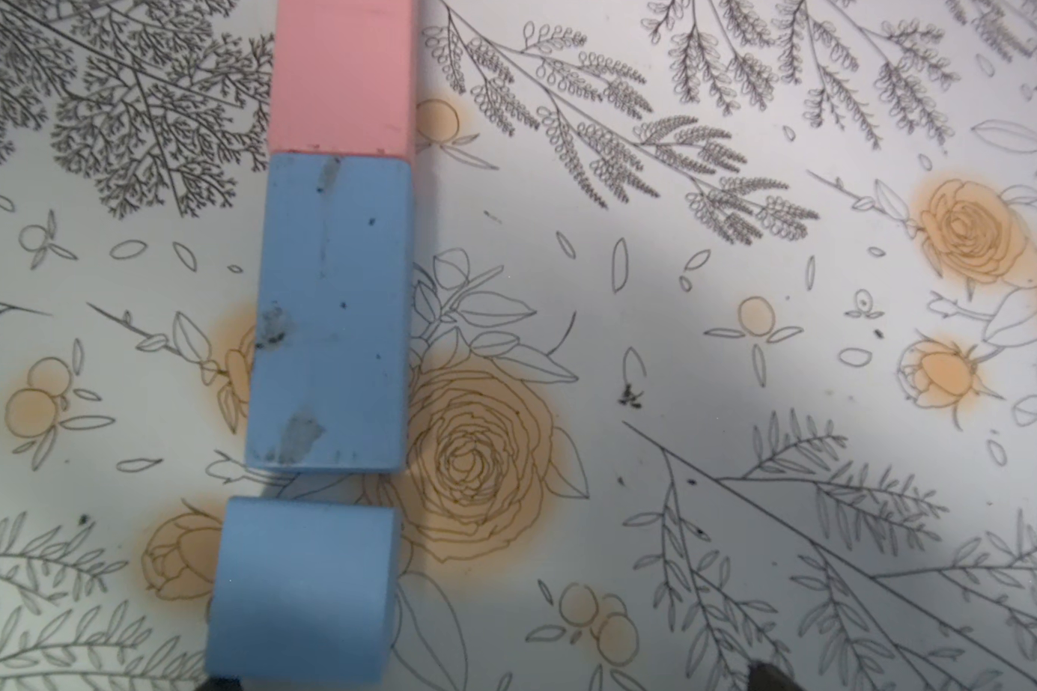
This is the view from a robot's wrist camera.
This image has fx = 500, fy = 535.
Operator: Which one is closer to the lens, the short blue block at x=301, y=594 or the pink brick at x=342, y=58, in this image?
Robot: The short blue block
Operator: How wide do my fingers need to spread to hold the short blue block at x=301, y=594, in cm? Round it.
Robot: Around 3 cm
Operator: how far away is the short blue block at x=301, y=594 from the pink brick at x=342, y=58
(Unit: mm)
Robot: Around 106 mm
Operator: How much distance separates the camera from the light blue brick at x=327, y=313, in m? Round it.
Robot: Around 0.10 m
